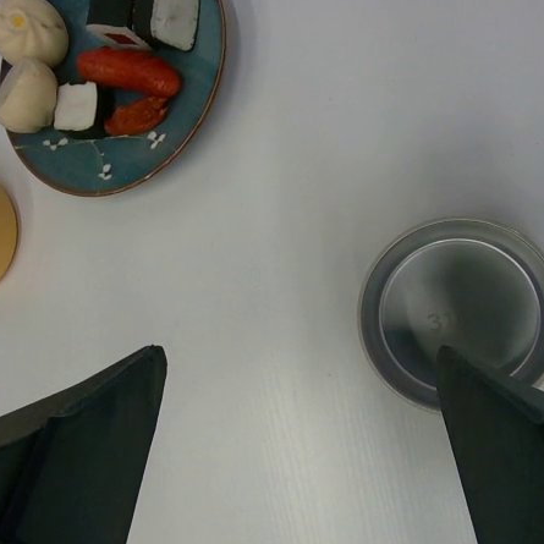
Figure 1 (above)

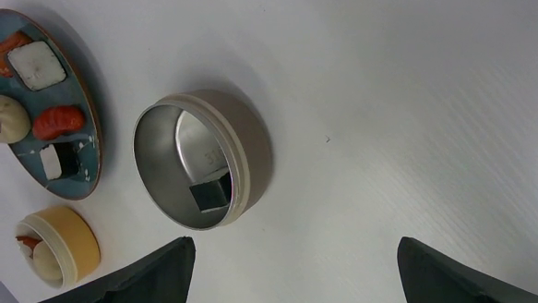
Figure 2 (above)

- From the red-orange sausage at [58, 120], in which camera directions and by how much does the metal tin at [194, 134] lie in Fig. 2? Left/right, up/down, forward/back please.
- 16.1 centimetres to the right / 2.3 centimetres down / 4.6 centimetres back.
